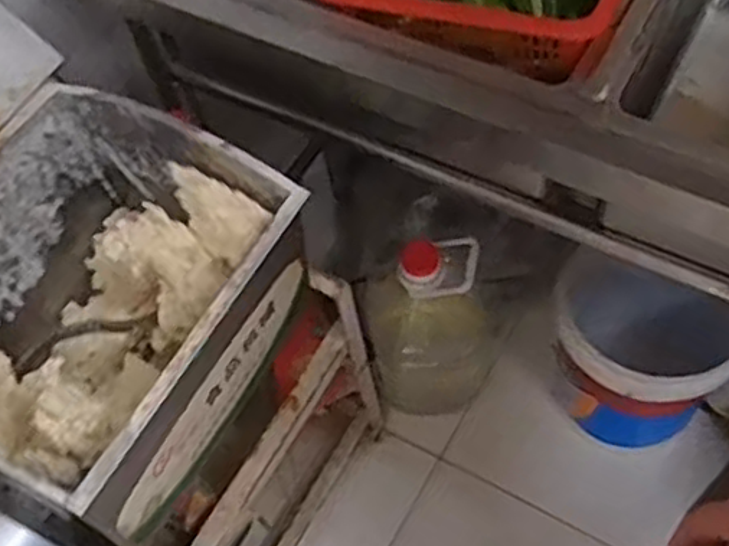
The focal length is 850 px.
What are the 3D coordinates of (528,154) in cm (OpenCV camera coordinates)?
(15.1, -10.7, 77.8)

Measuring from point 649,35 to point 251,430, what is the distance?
2.764 feet

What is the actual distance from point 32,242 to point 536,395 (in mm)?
895

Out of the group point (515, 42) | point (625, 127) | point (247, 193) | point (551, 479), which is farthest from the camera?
point (551, 479)

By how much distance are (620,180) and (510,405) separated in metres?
0.865

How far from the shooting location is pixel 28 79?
0.992m

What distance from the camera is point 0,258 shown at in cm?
102.8

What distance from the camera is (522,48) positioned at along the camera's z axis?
2.739ft

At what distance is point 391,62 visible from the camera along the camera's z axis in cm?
81.4

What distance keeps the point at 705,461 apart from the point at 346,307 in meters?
0.746

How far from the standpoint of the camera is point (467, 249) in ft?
4.343

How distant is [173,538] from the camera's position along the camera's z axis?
1247 mm

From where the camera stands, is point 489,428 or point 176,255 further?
point 489,428

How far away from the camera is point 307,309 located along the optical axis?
1408 mm

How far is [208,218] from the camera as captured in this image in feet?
3.132

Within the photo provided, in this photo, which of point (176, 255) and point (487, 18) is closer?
point (487, 18)

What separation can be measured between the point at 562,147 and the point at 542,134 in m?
0.021

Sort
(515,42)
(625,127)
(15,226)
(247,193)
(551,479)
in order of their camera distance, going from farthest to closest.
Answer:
(551,479), (15,226), (247,193), (515,42), (625,127)

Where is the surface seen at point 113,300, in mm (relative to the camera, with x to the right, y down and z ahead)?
(-325, 38, 1139)

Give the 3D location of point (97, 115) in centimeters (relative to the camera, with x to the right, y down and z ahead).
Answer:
(-29.6, -17.4, 99.1)

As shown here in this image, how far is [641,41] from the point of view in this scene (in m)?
0.825

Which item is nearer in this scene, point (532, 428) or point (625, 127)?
point (625, 127)

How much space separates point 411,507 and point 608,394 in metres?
0.413
